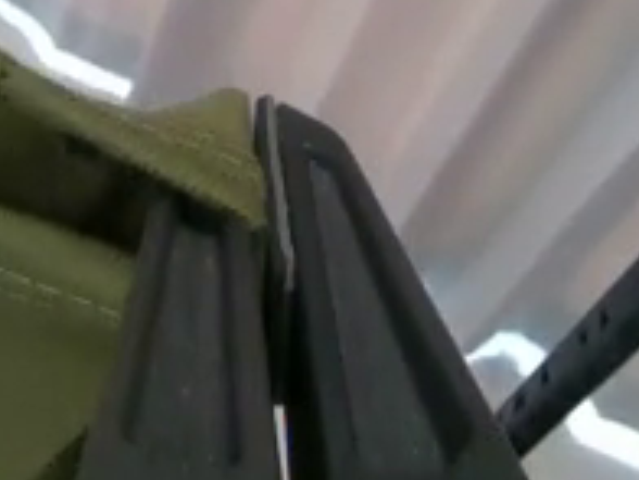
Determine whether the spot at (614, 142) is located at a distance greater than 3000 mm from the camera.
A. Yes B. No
B
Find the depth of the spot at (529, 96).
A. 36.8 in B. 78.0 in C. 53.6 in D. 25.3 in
C
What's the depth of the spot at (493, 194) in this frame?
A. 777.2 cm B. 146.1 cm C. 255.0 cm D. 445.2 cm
B
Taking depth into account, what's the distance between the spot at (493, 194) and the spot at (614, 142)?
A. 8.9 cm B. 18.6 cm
B
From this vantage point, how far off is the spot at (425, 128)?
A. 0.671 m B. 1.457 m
B
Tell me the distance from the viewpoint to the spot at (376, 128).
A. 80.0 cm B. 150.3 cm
B
